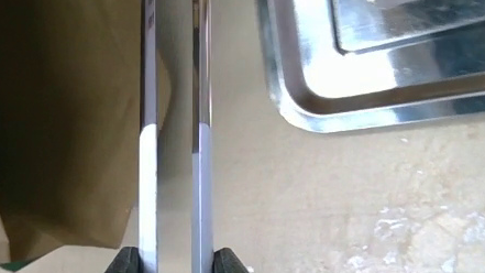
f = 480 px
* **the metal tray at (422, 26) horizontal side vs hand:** right
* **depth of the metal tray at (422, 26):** 0.244 metres
